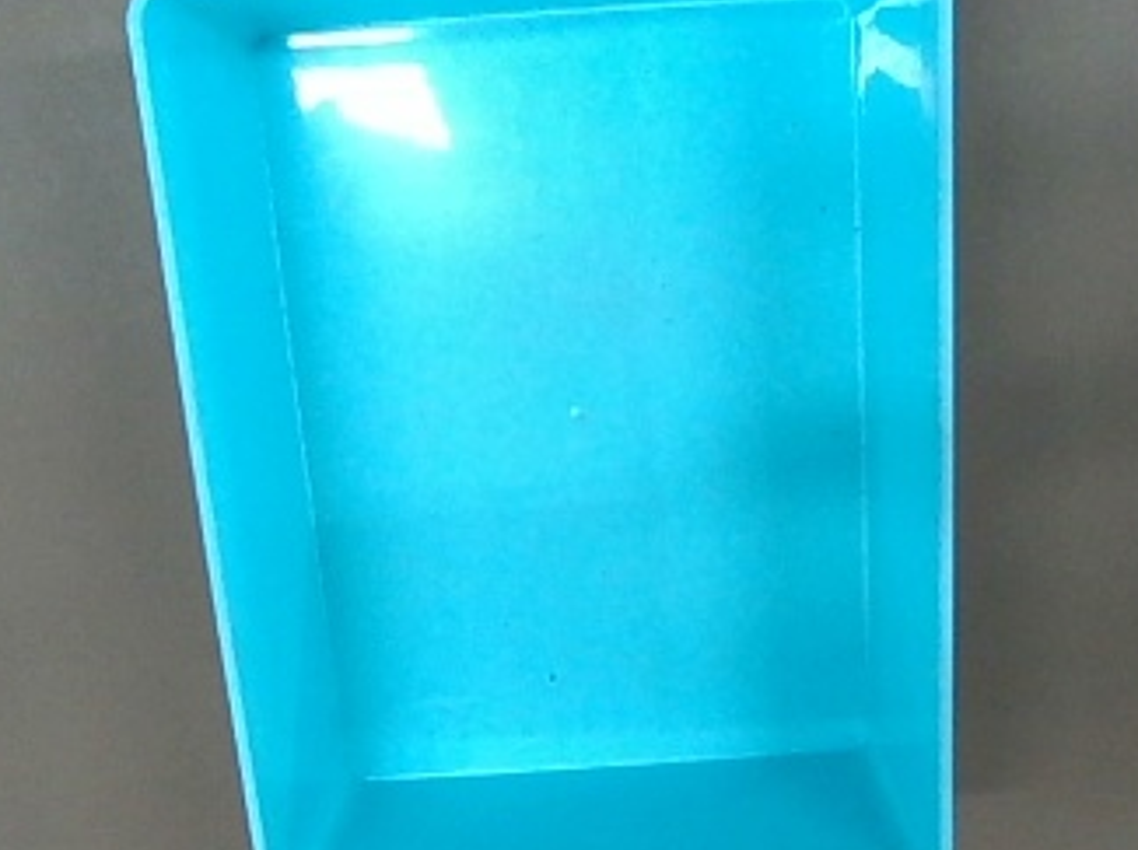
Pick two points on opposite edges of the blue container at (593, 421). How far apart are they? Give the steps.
Physical span: about 24.4 cm
Edges: (193, 463), (955, 410)
Apparent span = sqrt((955 - 193)^2 + (463 - 410)^2) = 764 px
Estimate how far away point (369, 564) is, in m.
0.544
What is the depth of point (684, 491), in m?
0.539
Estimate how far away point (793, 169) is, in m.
0.507
